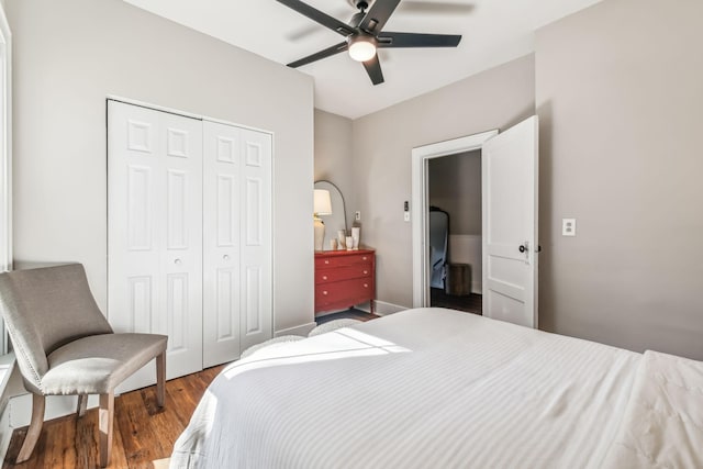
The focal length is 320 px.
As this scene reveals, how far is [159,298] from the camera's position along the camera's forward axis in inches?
88.5

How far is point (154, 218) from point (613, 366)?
258cm

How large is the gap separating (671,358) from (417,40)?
2058 mm

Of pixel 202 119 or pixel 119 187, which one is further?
pixel 202 119

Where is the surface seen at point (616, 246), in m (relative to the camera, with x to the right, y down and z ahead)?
(1.68, 0.08, 2.03)

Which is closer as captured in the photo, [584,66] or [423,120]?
[584,66]

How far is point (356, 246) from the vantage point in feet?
13.1

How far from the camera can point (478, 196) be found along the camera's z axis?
16.6ft

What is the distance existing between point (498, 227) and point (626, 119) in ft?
3.49

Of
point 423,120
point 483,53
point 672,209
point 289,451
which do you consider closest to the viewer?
point 289,451

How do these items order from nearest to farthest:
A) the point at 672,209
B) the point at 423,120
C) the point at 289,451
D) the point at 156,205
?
the point at 289,451 → the point at 672,209 → the point at 156,205 → the point at 423,120

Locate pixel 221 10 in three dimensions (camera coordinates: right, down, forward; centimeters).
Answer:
(-88, -151, 216)

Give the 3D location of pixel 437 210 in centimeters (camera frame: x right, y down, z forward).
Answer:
(148, -41, 549)

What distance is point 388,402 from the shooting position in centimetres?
87

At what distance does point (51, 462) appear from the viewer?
1.52 meters

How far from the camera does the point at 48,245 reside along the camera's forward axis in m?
1.84

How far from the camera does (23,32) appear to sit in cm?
177

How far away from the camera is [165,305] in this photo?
2275mm

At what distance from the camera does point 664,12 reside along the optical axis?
185 centimetres

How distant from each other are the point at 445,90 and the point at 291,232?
2.12 metres

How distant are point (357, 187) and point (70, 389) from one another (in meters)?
3.37

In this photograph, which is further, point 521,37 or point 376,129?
point 376,129

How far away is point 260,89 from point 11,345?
2357mm
